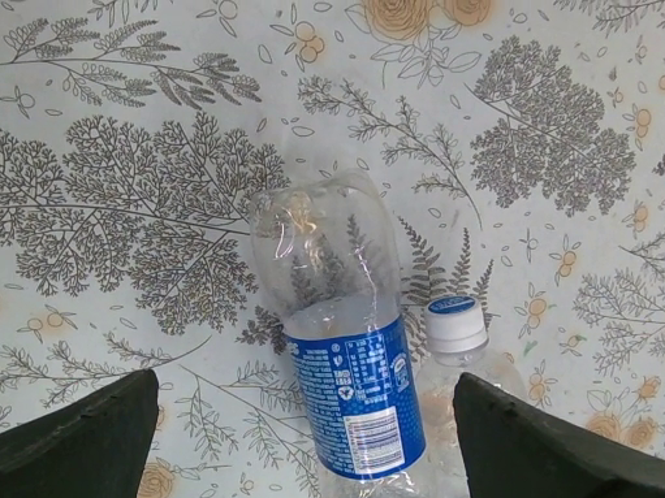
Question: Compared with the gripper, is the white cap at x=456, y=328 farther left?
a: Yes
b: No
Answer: b

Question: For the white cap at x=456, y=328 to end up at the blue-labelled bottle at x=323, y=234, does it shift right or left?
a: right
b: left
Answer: b

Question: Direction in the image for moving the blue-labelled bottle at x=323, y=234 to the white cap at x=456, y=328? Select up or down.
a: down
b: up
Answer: a

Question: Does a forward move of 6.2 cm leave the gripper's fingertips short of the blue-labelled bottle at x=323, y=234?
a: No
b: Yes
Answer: b

